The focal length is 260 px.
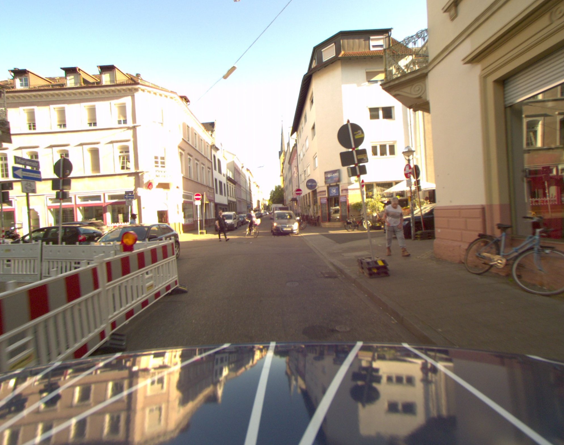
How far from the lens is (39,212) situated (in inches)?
749

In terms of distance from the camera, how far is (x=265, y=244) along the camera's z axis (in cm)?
1335

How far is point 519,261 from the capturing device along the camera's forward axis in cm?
409

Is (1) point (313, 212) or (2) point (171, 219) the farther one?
(1) point (313, 212)

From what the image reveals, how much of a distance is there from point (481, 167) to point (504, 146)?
479 millimetres

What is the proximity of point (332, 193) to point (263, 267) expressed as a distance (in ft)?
46.5

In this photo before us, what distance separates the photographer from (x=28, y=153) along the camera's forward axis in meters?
18.9

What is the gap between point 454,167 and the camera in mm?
5571

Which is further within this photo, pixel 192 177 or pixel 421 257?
pixel 192 177

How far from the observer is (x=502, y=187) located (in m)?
4.58

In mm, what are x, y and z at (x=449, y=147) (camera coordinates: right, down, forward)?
(3642, -1642, 5689)

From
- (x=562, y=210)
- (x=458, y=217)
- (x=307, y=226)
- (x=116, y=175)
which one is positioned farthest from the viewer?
(x=307, y=226)

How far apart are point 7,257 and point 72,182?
16.5 metres

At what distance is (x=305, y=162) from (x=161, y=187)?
16.7m

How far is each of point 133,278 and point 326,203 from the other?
18.5 m

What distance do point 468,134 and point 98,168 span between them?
22.9 metres

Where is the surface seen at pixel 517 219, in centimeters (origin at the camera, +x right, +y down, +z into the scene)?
(401, -5, 455)

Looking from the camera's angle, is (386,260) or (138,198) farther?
(138,198)

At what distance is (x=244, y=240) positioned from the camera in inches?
610

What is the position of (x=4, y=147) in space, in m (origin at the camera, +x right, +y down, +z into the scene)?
(-9.03, -2.44, 7.93)

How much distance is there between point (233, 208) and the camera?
163ft

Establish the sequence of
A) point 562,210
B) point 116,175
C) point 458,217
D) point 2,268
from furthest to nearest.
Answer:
point 116,175
point 2,268
point 458,217
point 562,210

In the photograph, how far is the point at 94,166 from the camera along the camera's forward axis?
19135 mm
